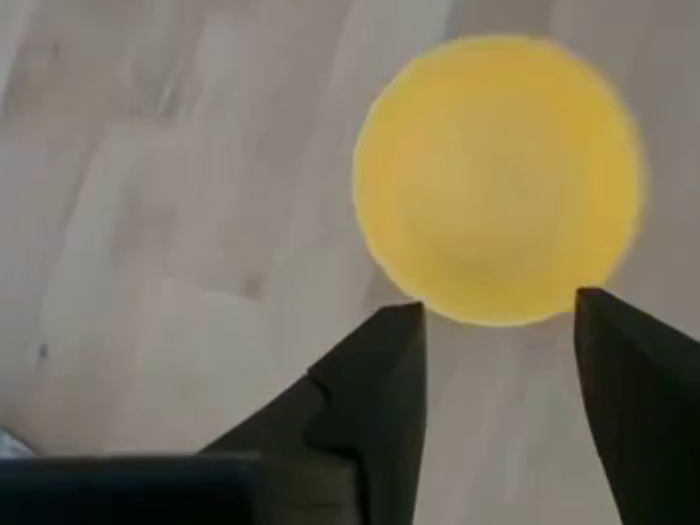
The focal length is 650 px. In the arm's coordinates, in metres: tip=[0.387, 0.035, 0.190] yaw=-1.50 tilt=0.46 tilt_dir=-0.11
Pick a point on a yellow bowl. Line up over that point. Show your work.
Yellow bowl: at (498, 150)
Spot straight below the gripper: (420, 284)
Offset right in the image ~ 0.036 m
Offset up in the image ~ 0.063 m
Image right, in the arm's axes = (cos(yaw), sin(yaw)) = (cos(-1.50), sin(-1.50)) = (0.071, -0.997)
Image up, in the arm's axes = (-sin(yaw), cos(yaw)) = (0.997, 0.071)
Move = offset right * image right + offset up * image up = 0.036 * (0.071, -0.997) + 0.063 * (0.997, 0.071) = (0.065, -0.031) m
Goal = tip + move = (0.387, 0.035) + (0.065, -0.031) = (0.452, 0.004) m
Distance to move = sqrt(0.065**2 + (-0.031)**2) = 0.072 m
Lined up before moving (within 0.02 m)? 0.072 >= 0.02, so no
